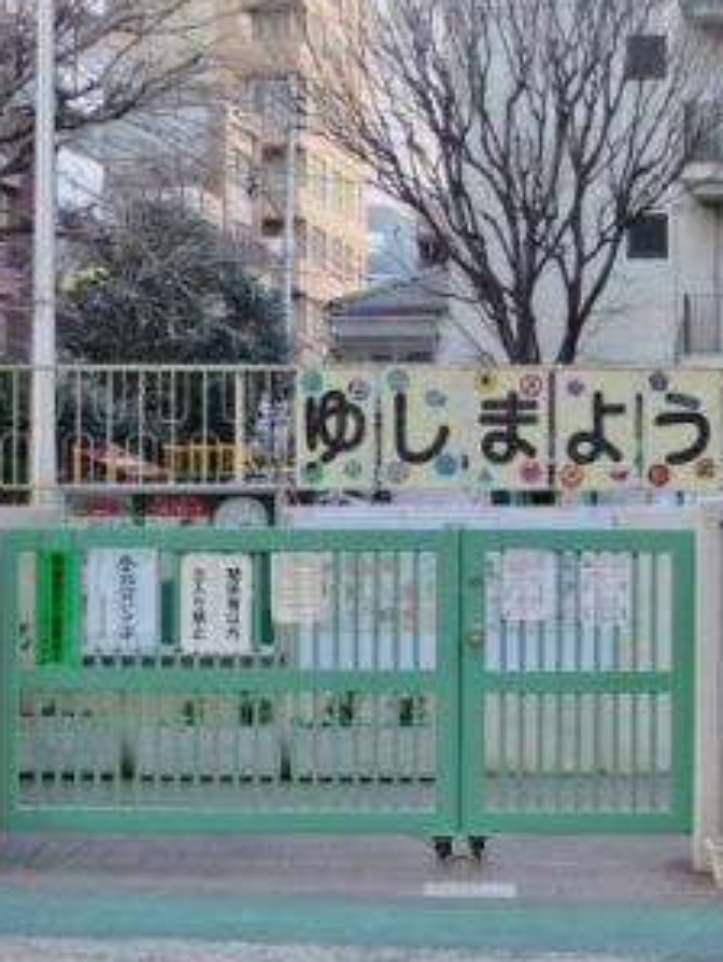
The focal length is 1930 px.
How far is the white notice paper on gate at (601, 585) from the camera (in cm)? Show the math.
Endpoints: (605, 552), (605, 628)
Physical span ≈ 39.6 cm
Span in pixels = 628 - 552 = 76 px
Depth = focal length * physical span / span in pixels = 1930 * 39.6 / 76 = 1005.6 cm
